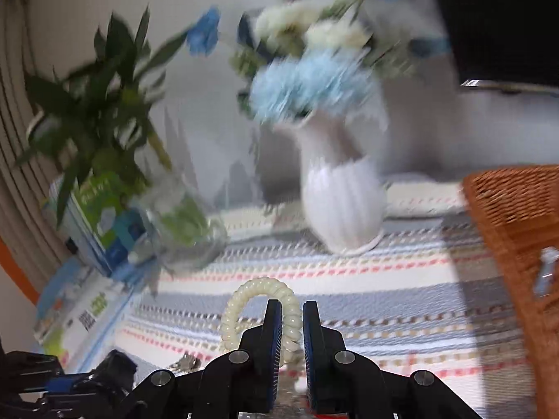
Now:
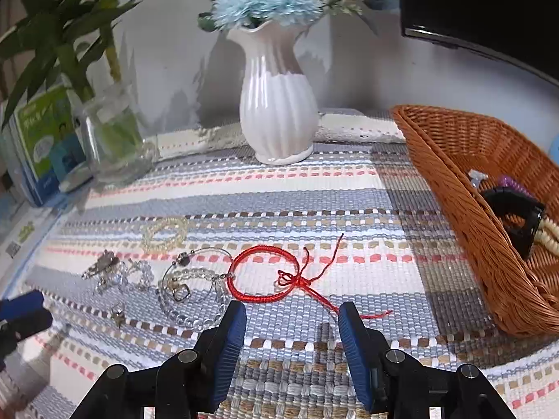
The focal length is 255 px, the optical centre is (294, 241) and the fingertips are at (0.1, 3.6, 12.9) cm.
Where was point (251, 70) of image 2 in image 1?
[307, 164]
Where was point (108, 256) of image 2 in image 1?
[190, 359]
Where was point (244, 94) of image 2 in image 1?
[304, 188]
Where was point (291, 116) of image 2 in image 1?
[356, 208]
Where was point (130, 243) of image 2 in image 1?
[210, 344]
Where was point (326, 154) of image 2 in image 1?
[396, 237]
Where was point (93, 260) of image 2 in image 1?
[174, 356]
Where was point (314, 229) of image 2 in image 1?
[388, 341]
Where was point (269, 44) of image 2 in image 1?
[322, 132]
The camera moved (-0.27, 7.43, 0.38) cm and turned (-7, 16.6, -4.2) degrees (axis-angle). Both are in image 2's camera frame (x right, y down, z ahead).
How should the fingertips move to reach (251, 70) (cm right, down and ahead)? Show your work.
In image 1: (307, 164)
Lens distortion: too large to triangulate
Estimated depth ≈ 22.9 cm
Right of the camera ≈ -4.7 cm
Down from the camera ≈ -18.5 cm
From the fingertips = (right, down, depth) − fingertips = (-4.7, -18.5, 22.9) − (0.1, 3.6, 12.9) = (-4.8, -22.1, 10.0) cm
If I closed now, would that point be between the fingertips? no
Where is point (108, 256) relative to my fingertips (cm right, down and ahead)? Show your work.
In image 1: (190, 359)
Lens distortion: too large to triangulate
Estimated depth ≈ 20.0 cm
Right of the camera ≈ -18.2 cm
Down from the camera ≈ 1.5 cm
From the fingertips = (right, down, depth) − fingertips = (-18.2, 1.5, 20.0) − (0.1, 3.6, 12.9) = (-18.3, -2.1, 7.1) cm
If I closed now, would that point be between the fingertips? no
